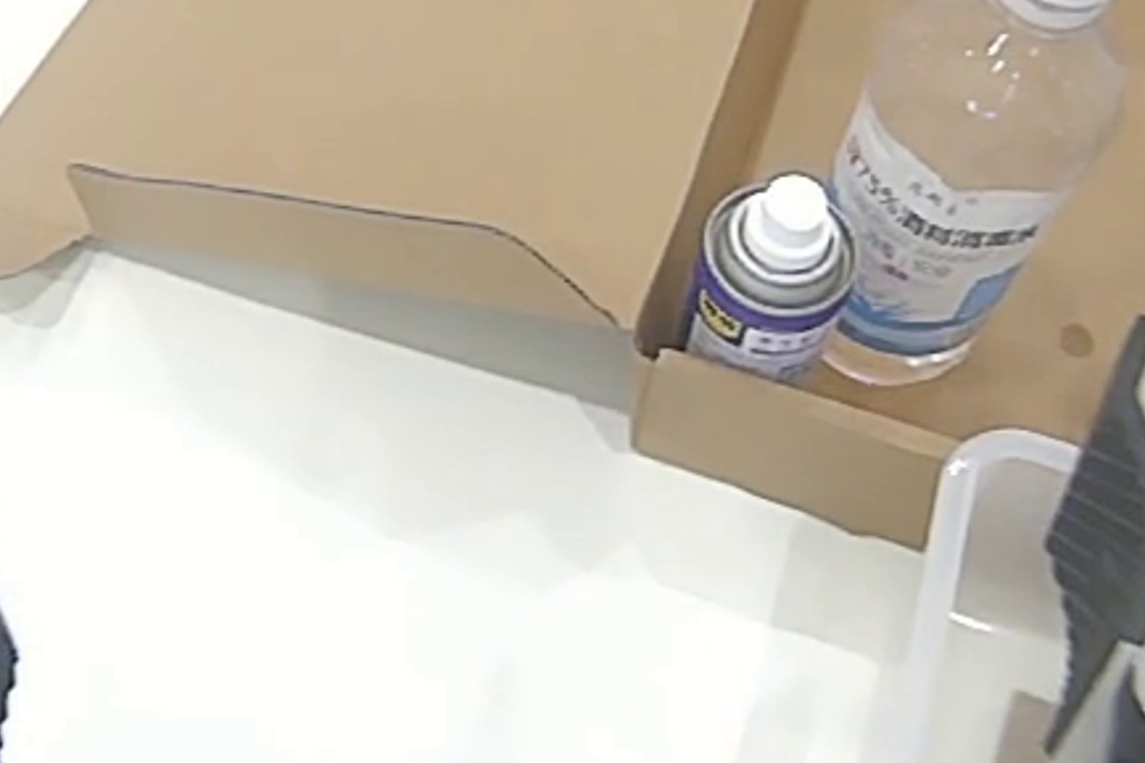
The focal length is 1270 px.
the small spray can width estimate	4.1 centimeters.
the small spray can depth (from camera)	34.2 centimeters.
